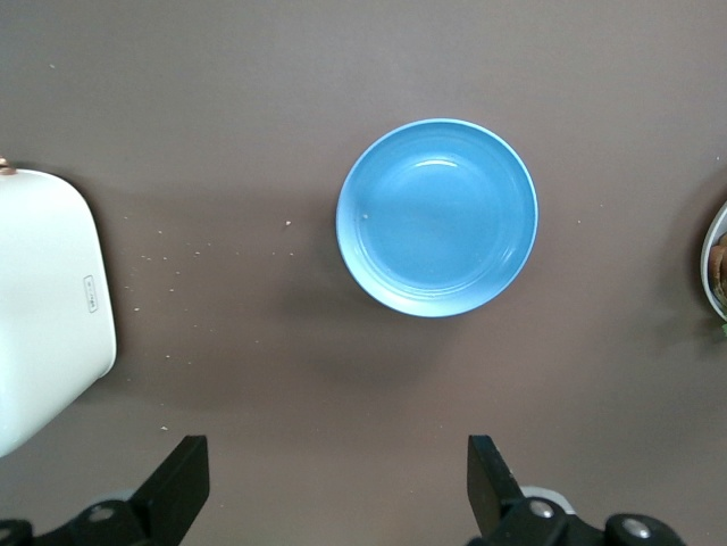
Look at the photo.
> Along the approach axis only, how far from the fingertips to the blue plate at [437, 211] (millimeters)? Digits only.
296
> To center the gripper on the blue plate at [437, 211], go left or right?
right
